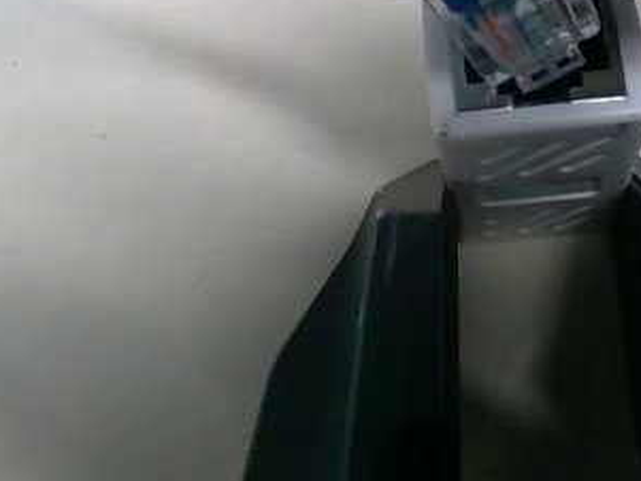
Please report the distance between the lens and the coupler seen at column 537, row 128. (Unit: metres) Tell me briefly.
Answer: 0.073m or so.
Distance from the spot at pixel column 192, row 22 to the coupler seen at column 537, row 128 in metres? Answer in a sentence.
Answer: I'd say 0.076m.
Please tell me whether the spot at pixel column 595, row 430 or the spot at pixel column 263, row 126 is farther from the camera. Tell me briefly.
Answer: Farther: the spot at pixel column 263, row 126
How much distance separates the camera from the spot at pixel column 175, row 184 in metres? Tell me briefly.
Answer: Estimated at 0.118m.
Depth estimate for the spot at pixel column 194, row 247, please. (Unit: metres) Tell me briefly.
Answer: 0.112m.
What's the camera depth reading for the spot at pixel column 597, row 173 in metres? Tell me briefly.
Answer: About 0.080m.
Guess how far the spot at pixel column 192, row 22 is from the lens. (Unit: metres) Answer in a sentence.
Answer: Its depth is about 0.134m.
